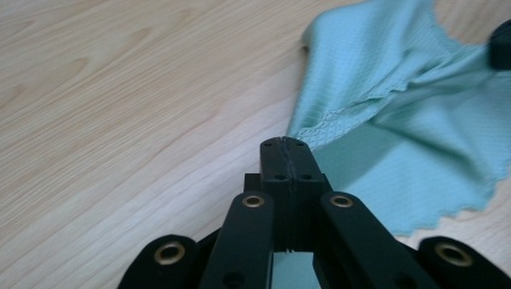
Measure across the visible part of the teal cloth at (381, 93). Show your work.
Actual span ~ 13.7 cm
Edges: (306, 31), (493, 185)
Apparent span = sqrt((493 - 306)**2 + (185 - 31)**2) = 242 px
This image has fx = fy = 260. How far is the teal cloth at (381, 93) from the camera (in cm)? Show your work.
Distance from the camera = focal length * actual span / apparent span = 260 * 13.7 / 242 = 14.7 cm
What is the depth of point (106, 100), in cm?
16.7
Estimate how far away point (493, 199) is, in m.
0.133
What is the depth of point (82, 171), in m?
0.144
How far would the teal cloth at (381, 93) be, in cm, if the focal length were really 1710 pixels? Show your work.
Distance from the camera = focal length * actual span / apparent span = 1710 * 13.7 / 242 = 96.8 cm
